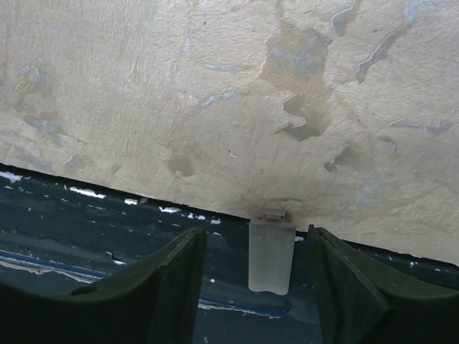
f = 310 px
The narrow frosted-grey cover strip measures 0.024 meters across.
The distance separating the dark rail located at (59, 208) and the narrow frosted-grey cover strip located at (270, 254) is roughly 0.120 meters.
